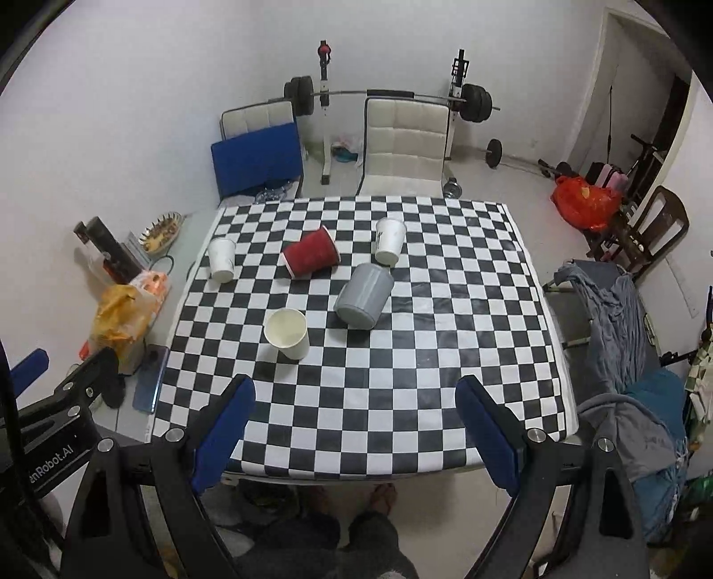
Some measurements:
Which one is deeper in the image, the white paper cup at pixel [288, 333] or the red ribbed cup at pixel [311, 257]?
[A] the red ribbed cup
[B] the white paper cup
[A]
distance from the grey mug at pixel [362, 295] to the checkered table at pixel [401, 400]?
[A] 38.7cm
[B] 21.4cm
[B]
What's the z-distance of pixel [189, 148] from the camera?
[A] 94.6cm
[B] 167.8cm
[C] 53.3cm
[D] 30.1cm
[A]
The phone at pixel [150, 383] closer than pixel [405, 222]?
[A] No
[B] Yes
[B]
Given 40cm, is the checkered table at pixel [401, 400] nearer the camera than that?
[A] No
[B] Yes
[A]
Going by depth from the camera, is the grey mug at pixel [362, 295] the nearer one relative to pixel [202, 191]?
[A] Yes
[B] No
[A]
